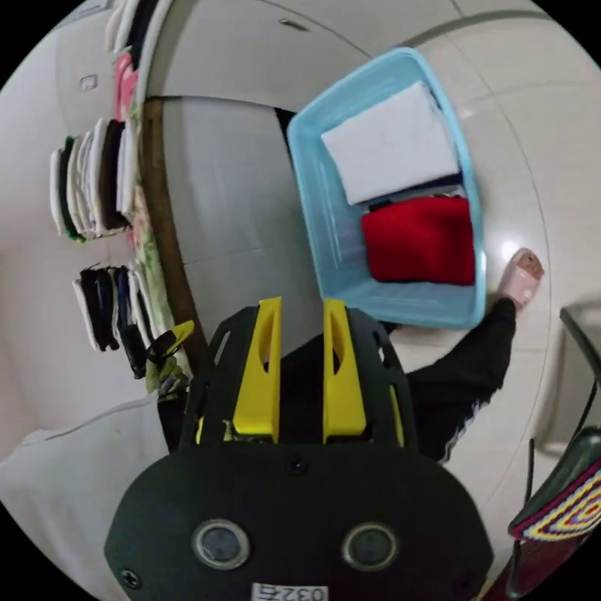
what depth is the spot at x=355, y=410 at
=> Approx. 0.063 m.
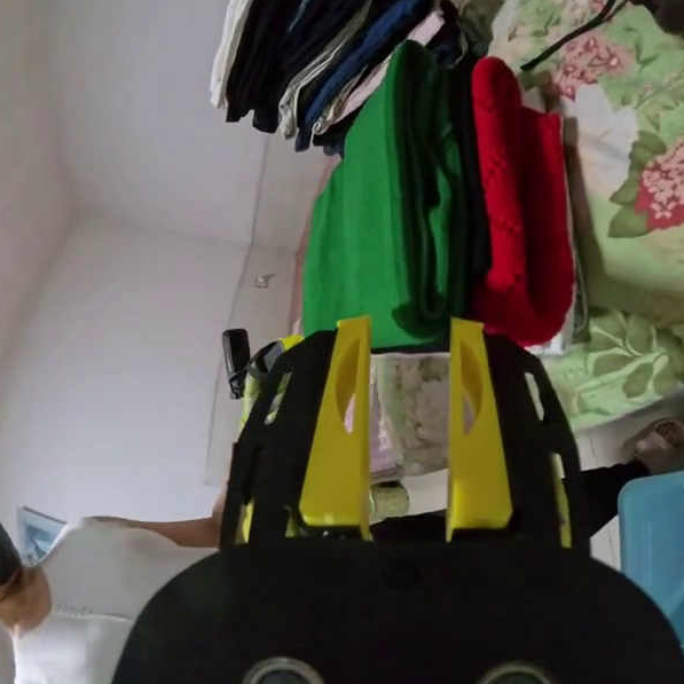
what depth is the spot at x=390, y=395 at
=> Approx. 0.405 m.
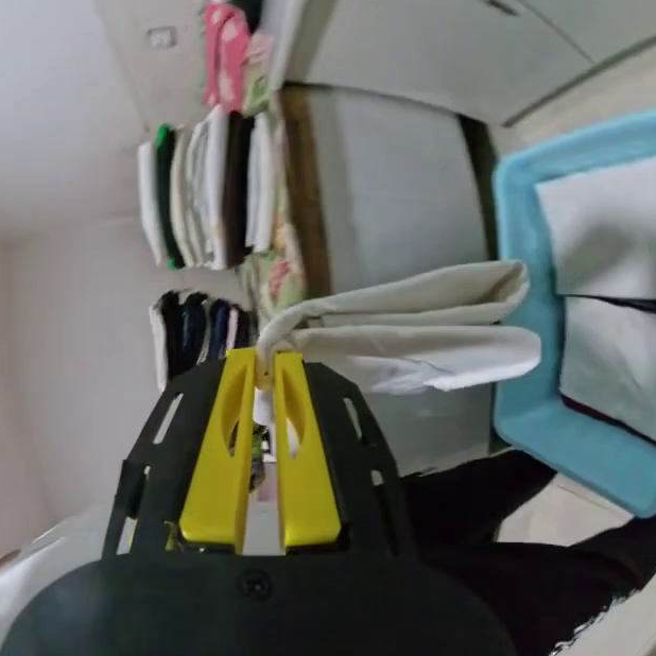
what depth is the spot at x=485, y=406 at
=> Approx. 0.758 m.
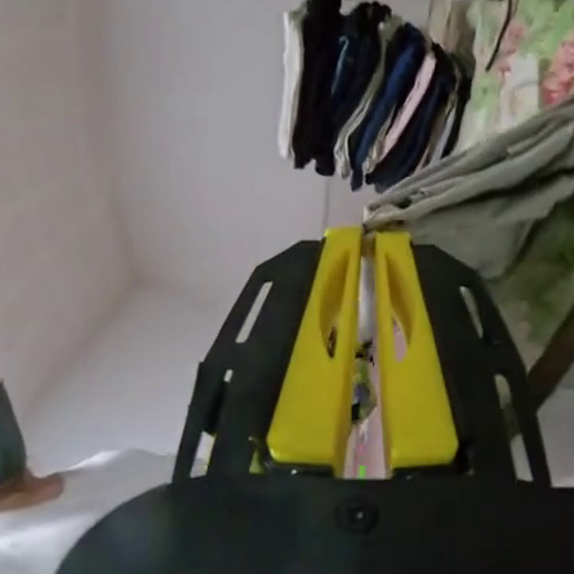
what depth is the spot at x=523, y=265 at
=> Approx. 0.292 m.
